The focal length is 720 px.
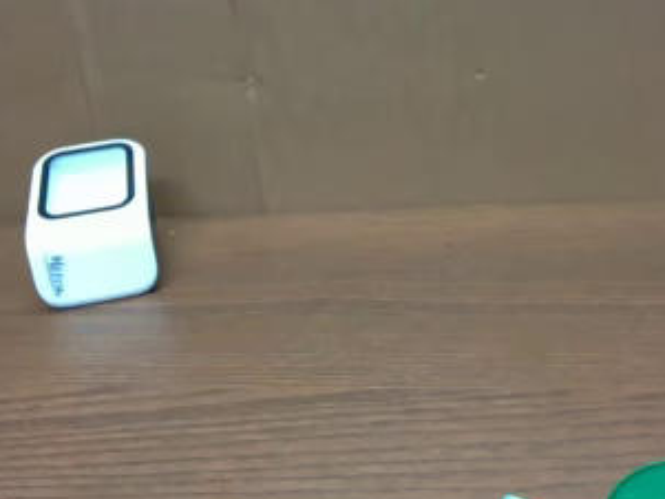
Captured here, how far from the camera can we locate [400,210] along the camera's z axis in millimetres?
630

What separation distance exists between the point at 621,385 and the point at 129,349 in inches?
11.90

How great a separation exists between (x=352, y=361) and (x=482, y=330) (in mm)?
85

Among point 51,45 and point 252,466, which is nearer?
point 252,466

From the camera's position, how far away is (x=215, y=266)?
1.863 feet

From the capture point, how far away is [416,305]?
0.48 metres

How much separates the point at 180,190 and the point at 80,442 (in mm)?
316

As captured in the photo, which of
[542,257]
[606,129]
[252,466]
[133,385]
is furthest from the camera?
[606,129]

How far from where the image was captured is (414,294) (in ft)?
1.63

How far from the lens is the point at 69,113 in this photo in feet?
2.12

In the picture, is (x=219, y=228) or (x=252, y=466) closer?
(x=252, y=466)

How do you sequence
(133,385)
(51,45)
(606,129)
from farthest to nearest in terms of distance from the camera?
1. (51,45)
2. (606,129)
3. (133,385)

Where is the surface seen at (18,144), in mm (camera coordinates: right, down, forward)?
(-296, -99, 671)

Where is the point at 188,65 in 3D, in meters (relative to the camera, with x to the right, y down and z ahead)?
(-0.123, -0.158, 0.608)

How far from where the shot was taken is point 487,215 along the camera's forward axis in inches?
23.66

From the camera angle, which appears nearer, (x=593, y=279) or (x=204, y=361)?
(x=204, y=361)

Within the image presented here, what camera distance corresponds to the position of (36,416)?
0.42 meters

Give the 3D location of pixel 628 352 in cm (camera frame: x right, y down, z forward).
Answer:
(17.1, 5.9, 41.5)

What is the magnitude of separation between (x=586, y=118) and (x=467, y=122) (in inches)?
3.73

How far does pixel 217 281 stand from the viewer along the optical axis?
0.54 meters

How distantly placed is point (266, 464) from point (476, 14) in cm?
37.6

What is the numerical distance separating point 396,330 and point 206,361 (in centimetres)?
12.1

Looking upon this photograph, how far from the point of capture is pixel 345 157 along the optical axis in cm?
62.4
